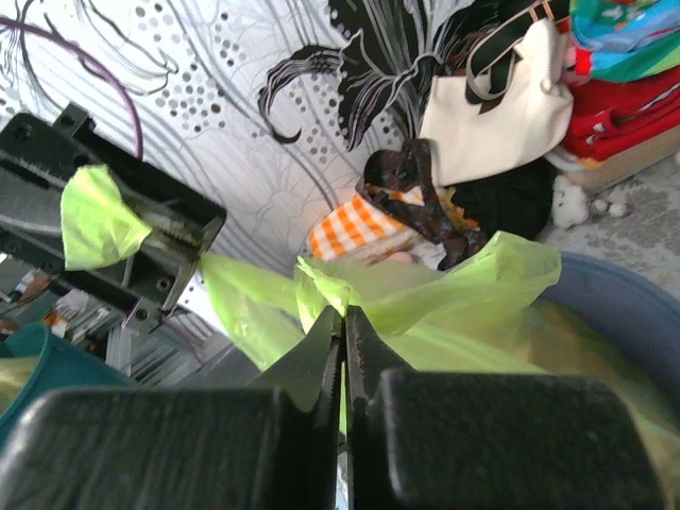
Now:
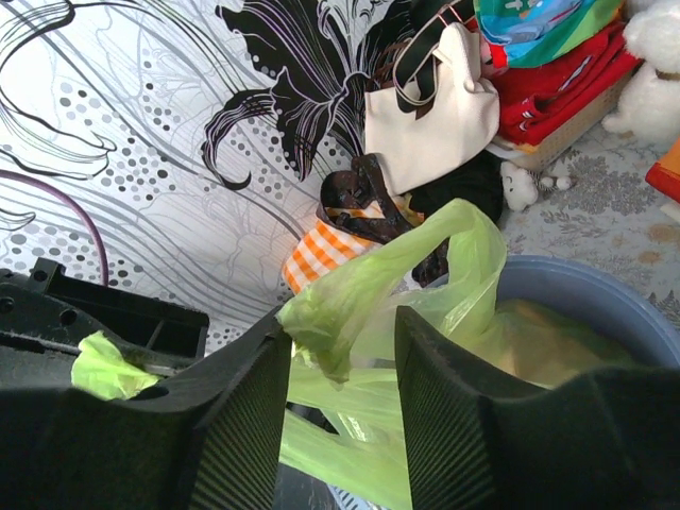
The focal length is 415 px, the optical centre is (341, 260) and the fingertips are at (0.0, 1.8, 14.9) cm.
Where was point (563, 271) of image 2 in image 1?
[610, 276]
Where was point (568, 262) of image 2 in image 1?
[619, 269]
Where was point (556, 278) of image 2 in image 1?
[598, 283]
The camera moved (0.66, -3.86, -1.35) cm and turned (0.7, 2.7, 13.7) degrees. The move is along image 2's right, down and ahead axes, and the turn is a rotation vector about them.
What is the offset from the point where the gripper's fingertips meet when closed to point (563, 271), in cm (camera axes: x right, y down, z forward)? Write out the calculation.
Match in image 1: (610, 276)
Lens distortion: small
Corrected for the turn = (610, 276) rotated by (-0.7, -2.7, -13.7) degrees = (580, 220)
Shift in y = 220 - 271 = -51 px
Pixels from centre = 220 - 260 = -40 px
Depth = (focal length · move down - pixels from centre · move ahead) / shift = (415 · (-3.86) - (-40) · (-1.35)) / (-51) = (-1601.9 - 54) / (-51) = -1655.9 / (-51) = 32.5 cm
Right of the camera ≈ 17.6 cm
Down from the camera ≈ 0.8 cm
From the fingertips = (right, down, depth) - fingertips = (17.6, 0.8, 32.5) - (0.0, 1.8, 14.9) = (17.6, -1.0, 17.6) cm
Between the fingers? no
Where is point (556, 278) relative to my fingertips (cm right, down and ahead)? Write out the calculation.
Match in image 1: (598, 283)
Lens distortion: small
Corrected for the turn = (598, 283) rotated by (-0.7, -2.7, -13.7) degrees = (571, 230)
Shift in y = 230 - 278 = -48 px
Pixels from centre = 230 - 260 = -30 px
Depth = (focal length · move down - pixels from centre · move ahead) / shift = (415 · (-3.86) - (-30) · (-1.35)) / (-48) = (-1601.9 - 40.5) / (-48) = -1642.4 / (-48) = 34.2 cm
Right of the camera ≈ 17.9 cm
Down from the camera ≈ 1.5 cm
From the fingertips = (right, down, depth) - fingertips = (17.9, 1.5, 34.2) - (0.0, 1.8, 14.9) = (17.9, -0.3, 19.3) cm
Between the fingers? no
